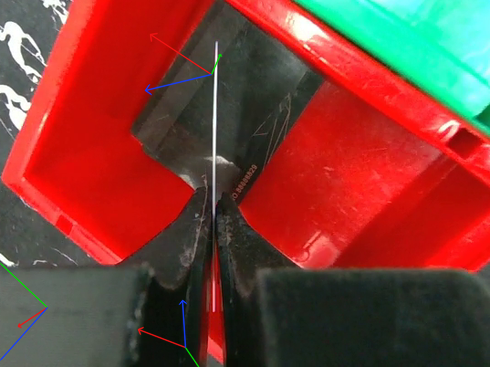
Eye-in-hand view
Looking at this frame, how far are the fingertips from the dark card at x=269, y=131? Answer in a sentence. Distance is 58 millimetres.
